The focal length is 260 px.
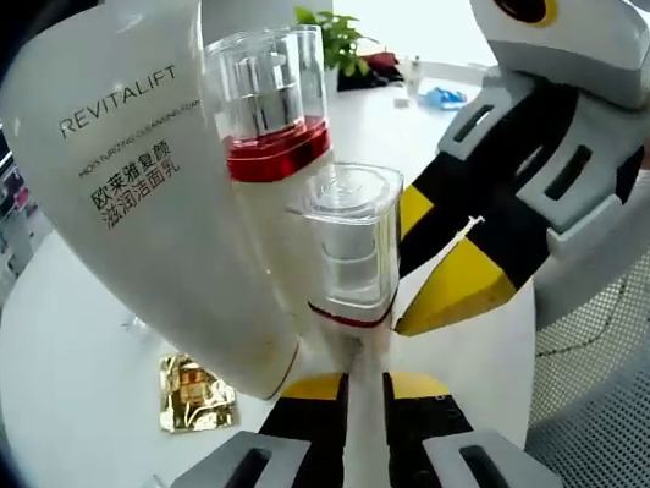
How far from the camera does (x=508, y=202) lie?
0.069m

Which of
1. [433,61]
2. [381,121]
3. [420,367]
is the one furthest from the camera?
[433,61]

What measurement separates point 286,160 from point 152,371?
0.632 ft

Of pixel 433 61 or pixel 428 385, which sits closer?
pixel 428 385

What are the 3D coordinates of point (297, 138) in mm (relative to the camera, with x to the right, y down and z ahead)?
(-10, -34, 80)

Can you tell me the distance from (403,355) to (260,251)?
11.2 cm

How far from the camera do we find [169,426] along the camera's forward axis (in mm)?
120

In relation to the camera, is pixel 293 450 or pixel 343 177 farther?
pixel 343 177

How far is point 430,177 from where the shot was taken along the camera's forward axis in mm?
103

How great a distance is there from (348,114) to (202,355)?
629 mm

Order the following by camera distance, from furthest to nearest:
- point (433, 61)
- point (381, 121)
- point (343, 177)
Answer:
point (433, 61) > point (381, 121) > point (343, 177)

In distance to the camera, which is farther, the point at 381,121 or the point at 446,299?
the point at 381,121

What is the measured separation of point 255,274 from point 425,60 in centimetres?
222.2

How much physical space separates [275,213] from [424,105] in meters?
0.736

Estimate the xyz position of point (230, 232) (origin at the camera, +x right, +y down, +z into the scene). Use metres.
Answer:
(-0.028, -0.003, 0.072)

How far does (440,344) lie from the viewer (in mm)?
146

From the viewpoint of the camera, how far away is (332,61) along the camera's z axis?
68.2 centimetres

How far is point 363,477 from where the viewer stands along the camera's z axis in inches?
3.69

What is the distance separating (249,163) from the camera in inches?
3.00

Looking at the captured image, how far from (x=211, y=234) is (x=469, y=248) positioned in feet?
0.257

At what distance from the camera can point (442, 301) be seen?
0.255ft

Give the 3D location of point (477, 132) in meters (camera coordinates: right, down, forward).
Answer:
(0.062, -0.049, 0.089)

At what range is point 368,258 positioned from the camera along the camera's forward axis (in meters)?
0.066
